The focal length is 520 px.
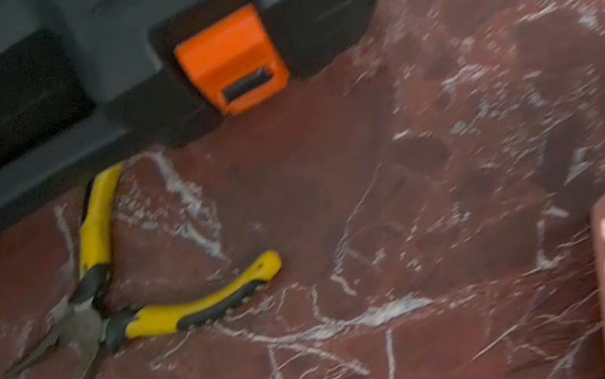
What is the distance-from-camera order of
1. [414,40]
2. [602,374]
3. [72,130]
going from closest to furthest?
[602,374], [72,130], [414,40]

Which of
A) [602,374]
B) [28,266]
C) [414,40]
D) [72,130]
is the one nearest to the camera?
[602,374]

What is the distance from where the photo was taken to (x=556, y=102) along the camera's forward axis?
0.806 feet

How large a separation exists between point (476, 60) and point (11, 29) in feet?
0.685

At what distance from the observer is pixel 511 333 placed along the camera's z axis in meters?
0.227

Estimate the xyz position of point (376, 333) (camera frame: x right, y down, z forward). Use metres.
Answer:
(0.036, 0.065, 0.241)

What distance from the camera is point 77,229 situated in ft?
0.960

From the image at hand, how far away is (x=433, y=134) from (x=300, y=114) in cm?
6.9

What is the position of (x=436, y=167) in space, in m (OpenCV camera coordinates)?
(0.065, -0.009, 0.252)

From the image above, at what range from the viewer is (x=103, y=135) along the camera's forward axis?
240 millimetres

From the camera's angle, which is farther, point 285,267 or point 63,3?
point 285,267

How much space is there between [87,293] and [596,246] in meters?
0.245

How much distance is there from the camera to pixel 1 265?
0.300 m

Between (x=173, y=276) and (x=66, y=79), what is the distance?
0.335ft

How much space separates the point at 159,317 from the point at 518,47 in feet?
0.698

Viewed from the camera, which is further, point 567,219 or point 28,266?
point 28,266

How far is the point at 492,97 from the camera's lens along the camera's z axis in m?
0.253

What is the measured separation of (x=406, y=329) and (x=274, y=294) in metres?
0.066

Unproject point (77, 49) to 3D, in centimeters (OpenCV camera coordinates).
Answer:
(-8.8, -5.0, 21.8)

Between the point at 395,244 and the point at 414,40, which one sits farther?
the point at 414,40

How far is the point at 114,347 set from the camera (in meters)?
0.264

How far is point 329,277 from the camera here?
9.96 inches

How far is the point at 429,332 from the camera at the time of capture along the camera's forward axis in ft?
0.773
